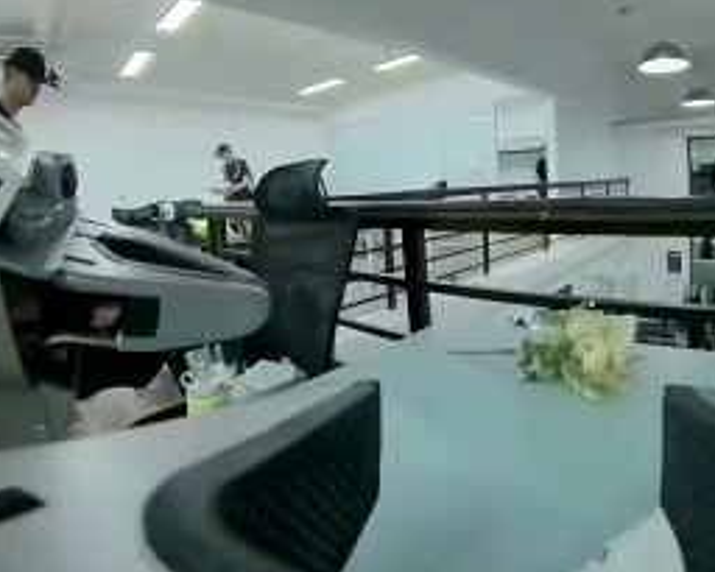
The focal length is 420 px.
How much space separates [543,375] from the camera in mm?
596

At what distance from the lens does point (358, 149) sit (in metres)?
6.59

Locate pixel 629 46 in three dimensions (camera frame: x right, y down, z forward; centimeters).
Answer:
(330.0, -302.2, 395.7)

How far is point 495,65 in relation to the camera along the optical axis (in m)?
3.66

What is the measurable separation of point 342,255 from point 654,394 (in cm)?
83.6

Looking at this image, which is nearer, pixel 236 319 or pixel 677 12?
pixel 236 319

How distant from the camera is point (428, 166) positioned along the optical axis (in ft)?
19.18

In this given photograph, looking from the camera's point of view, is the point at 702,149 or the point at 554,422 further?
the point at 702,149

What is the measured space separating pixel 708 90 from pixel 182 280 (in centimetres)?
661.2

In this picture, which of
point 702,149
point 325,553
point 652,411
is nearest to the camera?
point 325,553

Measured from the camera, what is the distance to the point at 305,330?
1246 mm

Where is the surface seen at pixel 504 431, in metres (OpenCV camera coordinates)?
(0.167, 0.184, 0.499)

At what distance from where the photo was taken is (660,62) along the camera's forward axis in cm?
269.0

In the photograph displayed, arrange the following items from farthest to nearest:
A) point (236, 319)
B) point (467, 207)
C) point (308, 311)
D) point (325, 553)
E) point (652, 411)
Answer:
point (308, 311)
point (467, 207)
point (652, 411)
point (236, 319)
point (325, 553)

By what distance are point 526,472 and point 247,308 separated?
0.35 m

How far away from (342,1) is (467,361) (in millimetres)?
2865

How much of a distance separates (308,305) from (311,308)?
1.4cm

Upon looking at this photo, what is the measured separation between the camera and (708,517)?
0.06 metres

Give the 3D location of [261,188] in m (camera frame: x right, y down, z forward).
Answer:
(-0.316, -0.301, 1.386)

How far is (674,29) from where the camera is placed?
11.075 ft

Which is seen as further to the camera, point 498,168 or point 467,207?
point 498,168

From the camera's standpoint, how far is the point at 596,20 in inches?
142.50

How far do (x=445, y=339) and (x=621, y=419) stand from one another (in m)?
0.41
